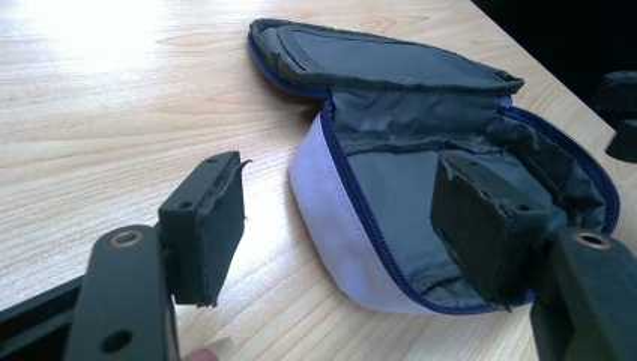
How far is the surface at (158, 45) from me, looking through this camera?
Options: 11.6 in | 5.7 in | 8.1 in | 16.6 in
8.1 in
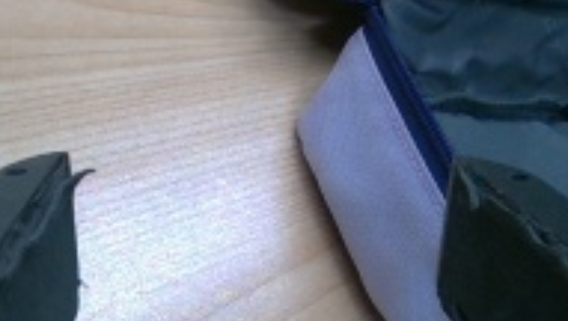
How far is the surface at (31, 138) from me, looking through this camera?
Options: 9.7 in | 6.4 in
6.4 in
